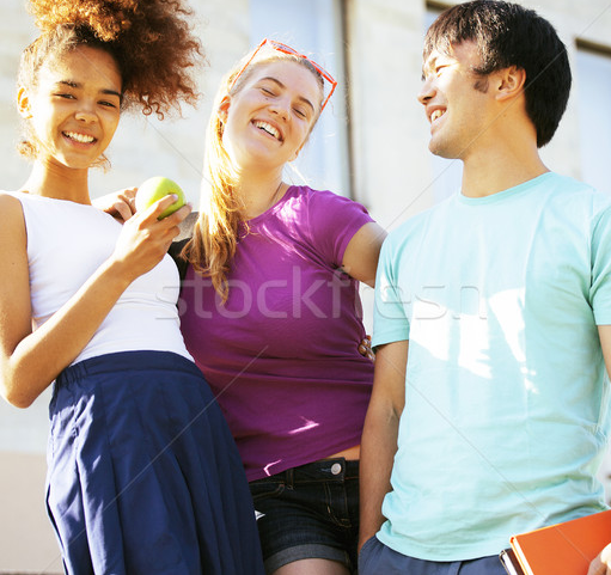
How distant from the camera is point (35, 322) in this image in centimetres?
256

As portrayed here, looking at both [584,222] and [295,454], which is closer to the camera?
[584,222]

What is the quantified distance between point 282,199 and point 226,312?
44 cm

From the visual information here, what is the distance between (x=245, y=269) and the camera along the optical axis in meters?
2.96

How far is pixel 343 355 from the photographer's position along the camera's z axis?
2.94 metres

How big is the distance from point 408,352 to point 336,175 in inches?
230

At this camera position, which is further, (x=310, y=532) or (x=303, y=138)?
(x=303, y=138)

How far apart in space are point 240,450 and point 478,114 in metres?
1.14

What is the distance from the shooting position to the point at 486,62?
2770 millimetres

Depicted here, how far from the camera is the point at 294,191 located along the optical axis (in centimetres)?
314

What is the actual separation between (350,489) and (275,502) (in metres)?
0.21

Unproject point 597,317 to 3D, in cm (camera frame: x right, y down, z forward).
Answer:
(66, 7, 229)

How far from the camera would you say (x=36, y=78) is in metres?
2.84

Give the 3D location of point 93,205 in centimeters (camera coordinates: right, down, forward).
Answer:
(-62, -24, 295)

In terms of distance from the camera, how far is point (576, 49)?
1005cm

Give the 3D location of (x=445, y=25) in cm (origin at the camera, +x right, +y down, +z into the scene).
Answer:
(40, -75, 288)

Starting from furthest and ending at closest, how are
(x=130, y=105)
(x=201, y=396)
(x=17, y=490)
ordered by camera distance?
(x=17, y=490)
(x=130, y=105)
(x=201, y=396)

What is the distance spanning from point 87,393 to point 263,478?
63 cm

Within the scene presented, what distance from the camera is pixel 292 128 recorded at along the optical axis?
10.7 feet

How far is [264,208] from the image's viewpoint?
10.4 ft

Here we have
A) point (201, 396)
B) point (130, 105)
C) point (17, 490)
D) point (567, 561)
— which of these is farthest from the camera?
point (17, 490)

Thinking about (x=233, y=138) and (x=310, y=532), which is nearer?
(x=310, y=532)

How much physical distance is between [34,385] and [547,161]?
7603 millimetres
